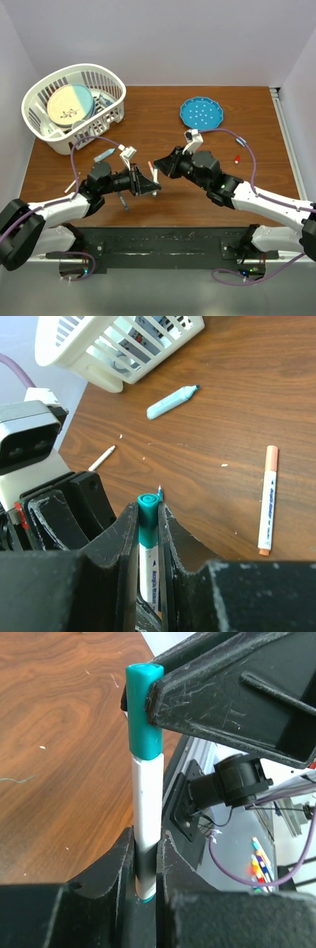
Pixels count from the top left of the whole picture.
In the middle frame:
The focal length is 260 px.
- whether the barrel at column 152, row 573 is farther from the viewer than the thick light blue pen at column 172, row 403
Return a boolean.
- false
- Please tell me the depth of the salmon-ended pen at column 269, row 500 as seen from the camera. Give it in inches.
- 11 inches
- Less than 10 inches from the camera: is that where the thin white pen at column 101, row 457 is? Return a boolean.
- false
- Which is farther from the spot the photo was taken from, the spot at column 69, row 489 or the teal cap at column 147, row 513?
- the spot at column 69, row 489
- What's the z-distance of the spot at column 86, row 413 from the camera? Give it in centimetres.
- 61 centimetres
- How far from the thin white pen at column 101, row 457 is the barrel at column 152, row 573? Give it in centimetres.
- 37 centimetres
